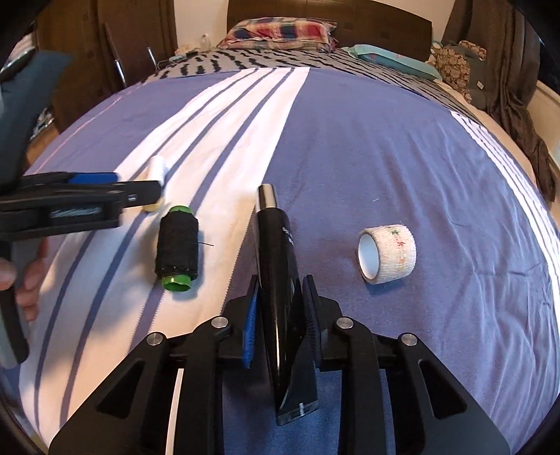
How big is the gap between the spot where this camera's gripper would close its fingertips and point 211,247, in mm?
54

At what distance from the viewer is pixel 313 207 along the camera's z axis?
161 millimetres

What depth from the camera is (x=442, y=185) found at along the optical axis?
191 millimetres

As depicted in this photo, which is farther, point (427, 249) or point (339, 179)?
point (339, 179)

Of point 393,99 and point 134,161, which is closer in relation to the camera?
point 134,161

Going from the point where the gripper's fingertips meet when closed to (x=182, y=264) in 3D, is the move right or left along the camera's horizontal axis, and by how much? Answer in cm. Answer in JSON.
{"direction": "left", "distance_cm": 5.6}

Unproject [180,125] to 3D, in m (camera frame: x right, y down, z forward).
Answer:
(-0.148, -0.157, 0.270)

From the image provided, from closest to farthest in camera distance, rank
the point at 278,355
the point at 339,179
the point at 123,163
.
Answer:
1. the point at 278,355
2. the point at 339,179
3. the point at 123,163

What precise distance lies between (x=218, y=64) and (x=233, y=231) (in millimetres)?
874

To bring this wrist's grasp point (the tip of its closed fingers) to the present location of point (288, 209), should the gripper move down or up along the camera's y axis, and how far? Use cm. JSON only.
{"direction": "up", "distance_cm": 5.2}

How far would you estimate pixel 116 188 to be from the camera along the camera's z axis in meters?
0.094

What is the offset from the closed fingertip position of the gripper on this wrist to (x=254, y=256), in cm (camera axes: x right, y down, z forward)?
(-1.7, -2.0, 0.7)

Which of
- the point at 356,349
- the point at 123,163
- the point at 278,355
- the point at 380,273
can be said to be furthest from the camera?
the point at 123,163

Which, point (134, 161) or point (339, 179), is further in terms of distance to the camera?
point (134, 161)

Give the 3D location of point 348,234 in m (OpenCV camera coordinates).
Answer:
(0.049, 0.003, 0.147)

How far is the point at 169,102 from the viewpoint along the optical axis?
0.352 meters

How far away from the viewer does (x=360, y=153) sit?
0.693 ft

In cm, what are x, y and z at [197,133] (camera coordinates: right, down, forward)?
(-10.5, -12.5, 24.5)

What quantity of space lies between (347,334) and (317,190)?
0.415 ft

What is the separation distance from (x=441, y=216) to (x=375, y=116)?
0.209 m

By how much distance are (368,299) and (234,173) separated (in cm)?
14.8

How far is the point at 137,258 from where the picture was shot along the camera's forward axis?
0.446 feet

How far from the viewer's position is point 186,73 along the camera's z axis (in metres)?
0.581

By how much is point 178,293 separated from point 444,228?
8.49 inches

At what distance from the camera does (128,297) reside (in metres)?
0.117

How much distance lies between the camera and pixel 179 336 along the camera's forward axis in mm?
71

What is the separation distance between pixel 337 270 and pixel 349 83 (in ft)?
1.566
